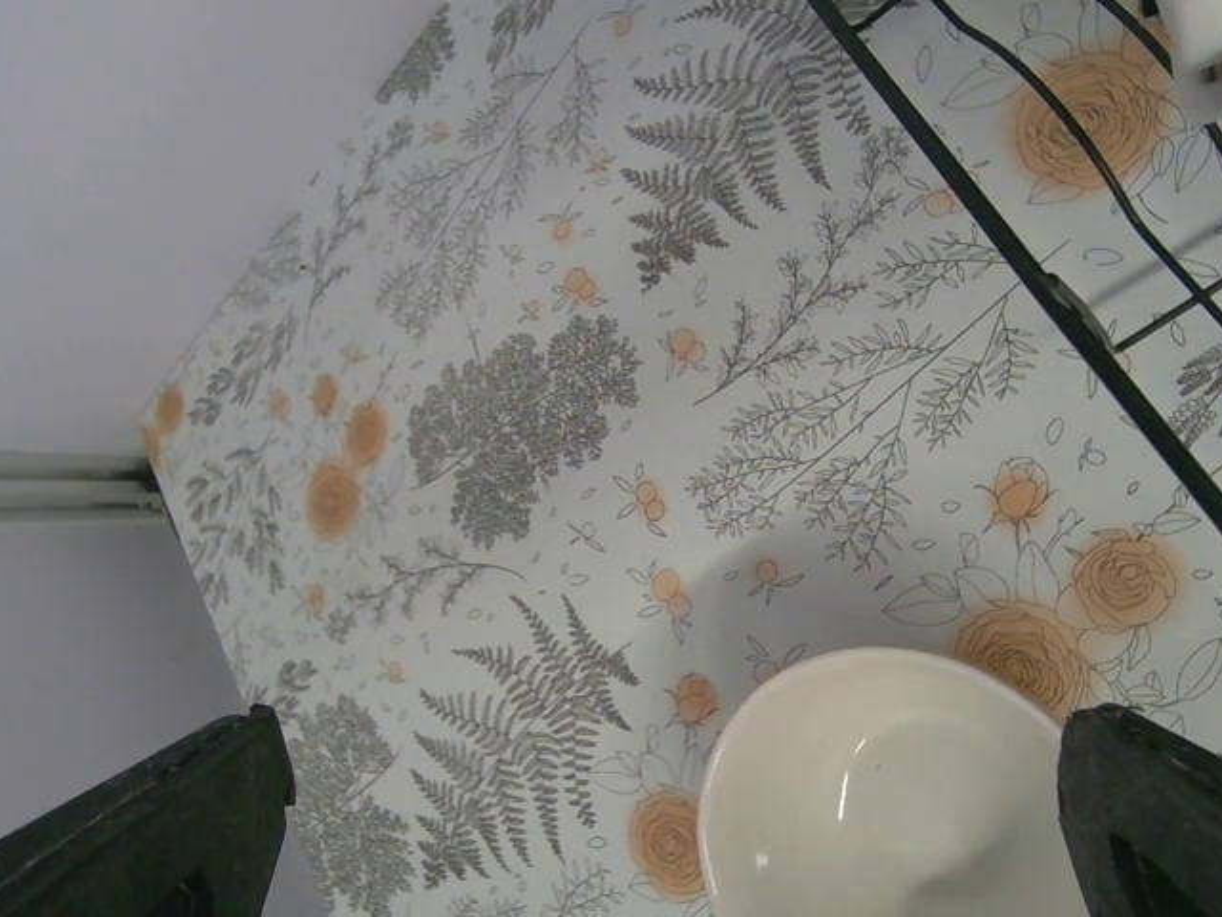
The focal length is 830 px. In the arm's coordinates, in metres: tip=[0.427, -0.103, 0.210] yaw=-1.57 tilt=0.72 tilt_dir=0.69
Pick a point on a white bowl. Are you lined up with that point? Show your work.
White bowl: at (877, 801)
Spot straight below the gripper: (969, 609)
Offset right in the picture ~ -0.030 m
Offset up in the picture ~ -0.061 m
Picture right, in the arm's axes = (cos(yaw), sin(yaw)) = (cos(-1.57), sin(-1.57)) = (0.001, -1.000)
Picture up, in the arm's axes = (-sin(yaw), cos(yaw)) = (1.000, 0.001)
Move = offset right * picture right + offset up * picture up = -0.030 * (0.001, -1.000) + (-0.061) * (1.000, 0.001) = (-0.061, 0.030) m
Goal = tip + move = (0.427, -0.103) + (-0.061, 0.030) = (0.366, -0.073) m
Distance to move = sqrt((-0.061)**2 + 0.030**2) = 0.068 m
Lined up (within 0.02 m)? 0.068 >= 0.02, so no
